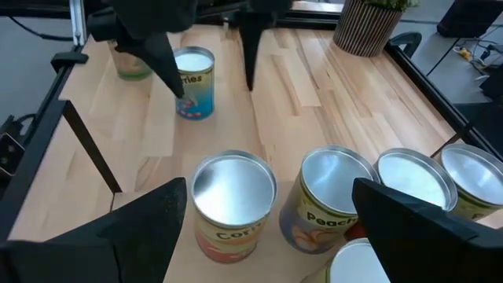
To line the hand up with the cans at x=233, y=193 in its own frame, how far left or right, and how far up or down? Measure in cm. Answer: left: 2, down: 5
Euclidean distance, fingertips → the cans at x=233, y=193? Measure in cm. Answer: 9
